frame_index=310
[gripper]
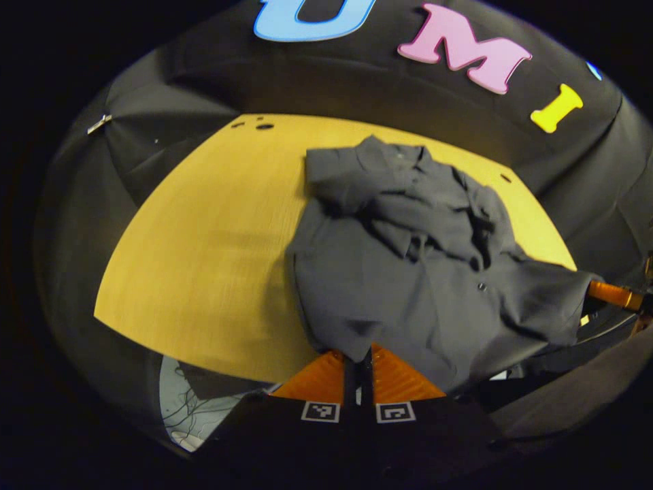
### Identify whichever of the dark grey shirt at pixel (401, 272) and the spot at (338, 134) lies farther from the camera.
The spot at (338, 134)

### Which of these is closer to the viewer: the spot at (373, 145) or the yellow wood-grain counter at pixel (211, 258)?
The yellow wood-grain counter at pixel (211, 258)

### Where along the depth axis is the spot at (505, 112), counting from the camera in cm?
About 38.8 cm

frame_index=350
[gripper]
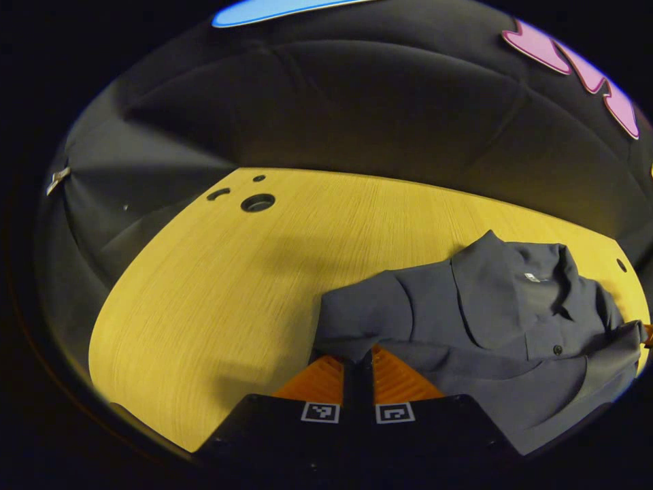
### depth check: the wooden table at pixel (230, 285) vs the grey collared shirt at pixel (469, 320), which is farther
The wooden table

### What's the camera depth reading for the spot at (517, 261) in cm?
About 18.3 cm

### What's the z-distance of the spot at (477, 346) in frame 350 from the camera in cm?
About 12.9 cm

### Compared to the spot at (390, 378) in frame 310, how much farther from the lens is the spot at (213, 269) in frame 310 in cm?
About 17.4 cm

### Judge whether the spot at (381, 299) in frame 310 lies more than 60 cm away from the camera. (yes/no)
No

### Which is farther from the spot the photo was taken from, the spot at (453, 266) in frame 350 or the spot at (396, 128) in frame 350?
The spot at (396, 128) in frame 350

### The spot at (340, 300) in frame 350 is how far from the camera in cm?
About 17.8 cm

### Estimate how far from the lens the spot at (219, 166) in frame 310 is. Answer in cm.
About 40.5 cm

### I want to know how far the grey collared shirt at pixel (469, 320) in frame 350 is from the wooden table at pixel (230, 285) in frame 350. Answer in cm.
About 22.6 cm

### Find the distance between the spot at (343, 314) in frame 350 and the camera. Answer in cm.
About 16.8 cm

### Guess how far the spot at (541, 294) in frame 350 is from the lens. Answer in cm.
About 14.5 cm

